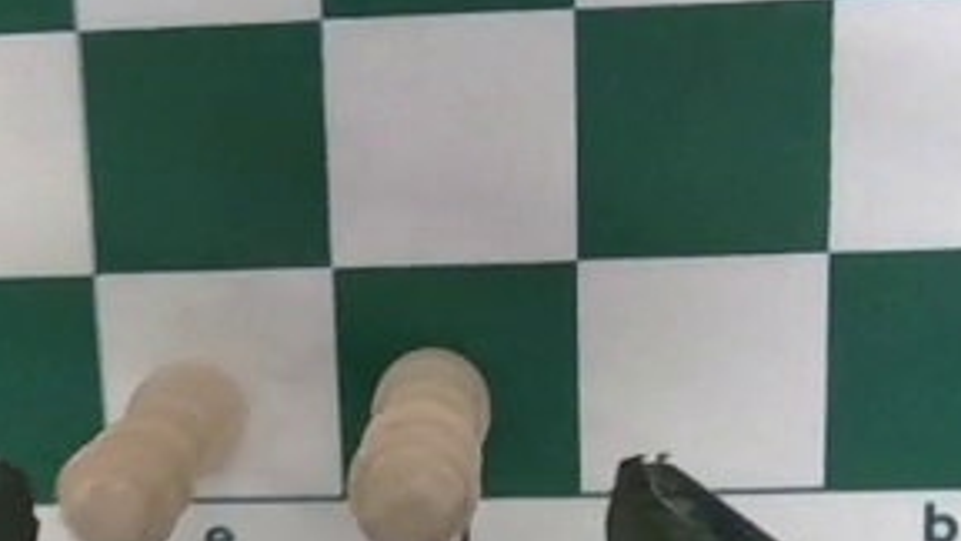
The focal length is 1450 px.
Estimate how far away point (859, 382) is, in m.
0.218
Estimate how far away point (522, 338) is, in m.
0.221
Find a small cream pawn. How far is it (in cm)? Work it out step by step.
Pixel: (131, 475)
Endpoints: (114, 421), (193, 493)
Size in the image = √((193 - 114)² + (493 - 421)²) = 107 px
Actual size ≈ 1.4 cm
Depth = focal length · actual size / size in the image = 1450 · 1.4 / 107 = 19.0 cm
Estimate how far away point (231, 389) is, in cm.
22.4
